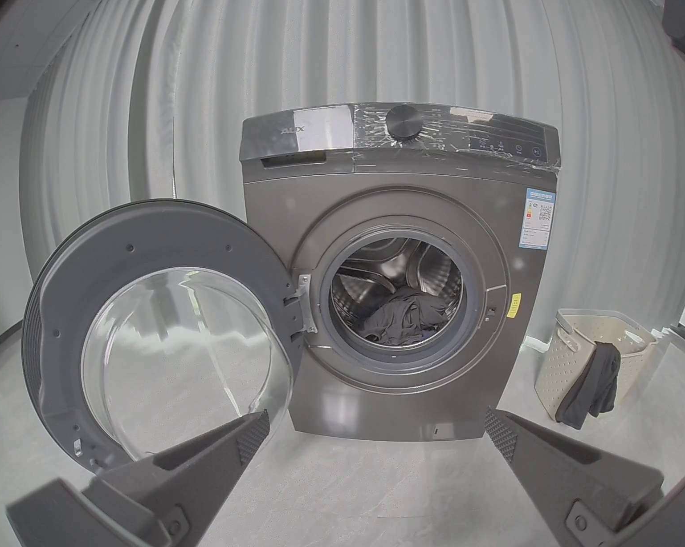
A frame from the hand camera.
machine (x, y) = (408, 267)
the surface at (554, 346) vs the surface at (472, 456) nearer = The surface at (472, 456)
